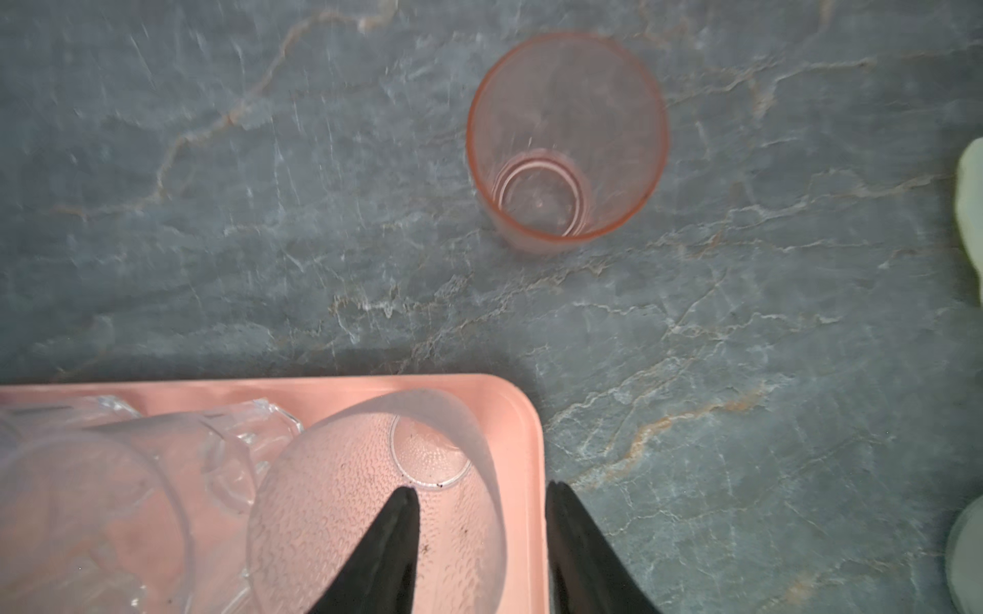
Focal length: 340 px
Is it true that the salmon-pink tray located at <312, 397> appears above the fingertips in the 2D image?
yes
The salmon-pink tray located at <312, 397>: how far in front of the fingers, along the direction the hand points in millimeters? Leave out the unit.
97
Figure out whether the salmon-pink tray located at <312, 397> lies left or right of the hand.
left
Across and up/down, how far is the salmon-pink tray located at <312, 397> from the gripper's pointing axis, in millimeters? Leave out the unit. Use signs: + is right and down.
-96, 49
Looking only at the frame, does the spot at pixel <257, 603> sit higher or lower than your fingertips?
lower
